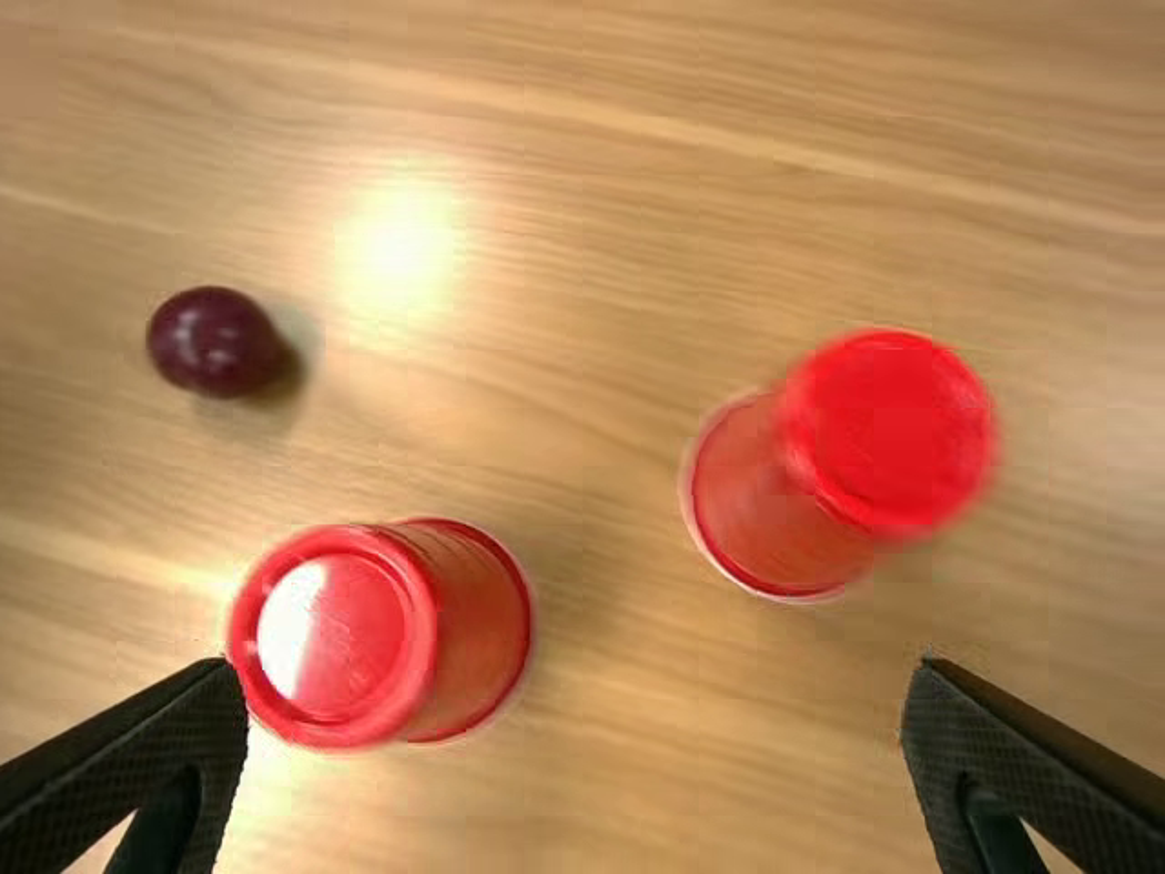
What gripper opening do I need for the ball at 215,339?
5.1cm

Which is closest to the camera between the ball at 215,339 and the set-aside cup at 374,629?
the set-aside cup

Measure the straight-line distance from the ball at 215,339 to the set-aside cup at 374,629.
17.1cm

